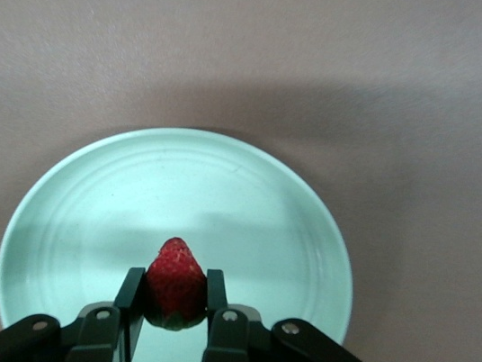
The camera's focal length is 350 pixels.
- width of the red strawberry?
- 29 millimeters.
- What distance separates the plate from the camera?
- 202 millimeters.
